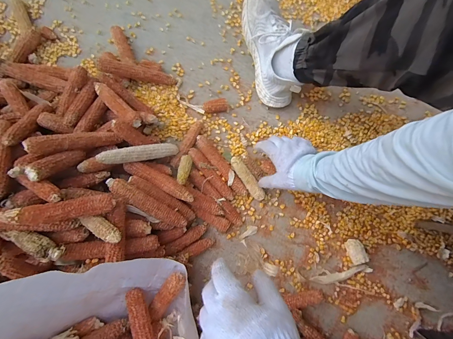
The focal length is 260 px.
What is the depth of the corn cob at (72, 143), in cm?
49.5
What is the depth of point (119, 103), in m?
0.559
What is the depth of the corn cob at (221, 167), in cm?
59.6
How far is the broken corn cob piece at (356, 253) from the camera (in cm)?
57.2
